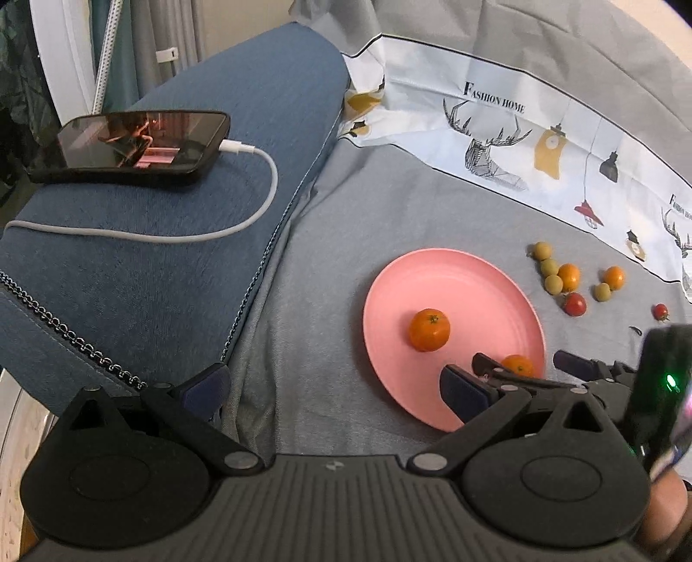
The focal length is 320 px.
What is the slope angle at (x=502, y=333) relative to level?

~10 deg

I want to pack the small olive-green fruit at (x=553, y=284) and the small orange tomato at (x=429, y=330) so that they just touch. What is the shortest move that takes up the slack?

~19 cm

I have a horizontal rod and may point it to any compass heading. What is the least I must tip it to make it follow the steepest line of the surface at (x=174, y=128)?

~5 deg

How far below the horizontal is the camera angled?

~55 deg

